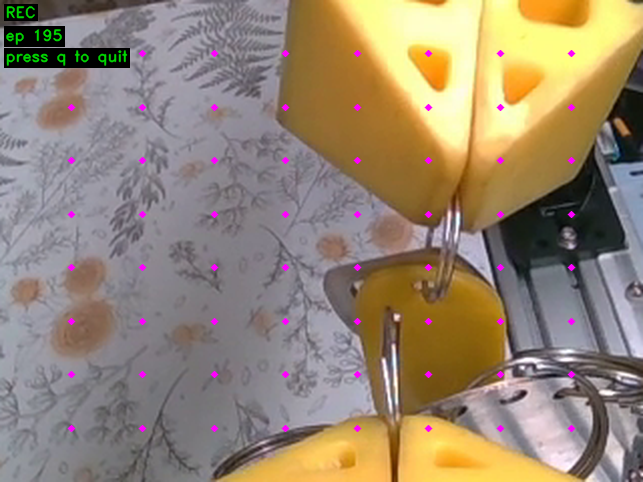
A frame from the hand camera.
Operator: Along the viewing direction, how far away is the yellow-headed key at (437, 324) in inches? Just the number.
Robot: 4.4
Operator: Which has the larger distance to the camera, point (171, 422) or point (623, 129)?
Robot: point (623, 129)
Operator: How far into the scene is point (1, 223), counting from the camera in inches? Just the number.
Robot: 22.5
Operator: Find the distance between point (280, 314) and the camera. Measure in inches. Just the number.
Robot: 19.1
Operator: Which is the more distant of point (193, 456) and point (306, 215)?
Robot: point (306, 215)
